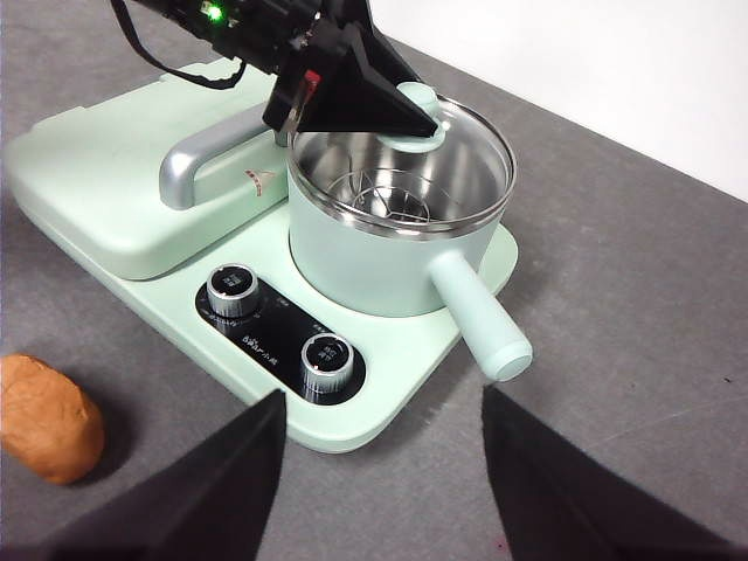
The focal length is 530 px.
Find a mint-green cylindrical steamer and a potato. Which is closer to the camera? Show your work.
Mint-green cylindrical steamer: pixel (367, 184), depth ≈ 39.9 cm
Potato: pixel (53, 426), depth ≈ 30.4 cm
Comparison: 30.4 < 39.9
Closer: potato
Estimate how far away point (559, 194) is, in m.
0.588
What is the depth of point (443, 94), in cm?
69.7
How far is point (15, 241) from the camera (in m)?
0.438
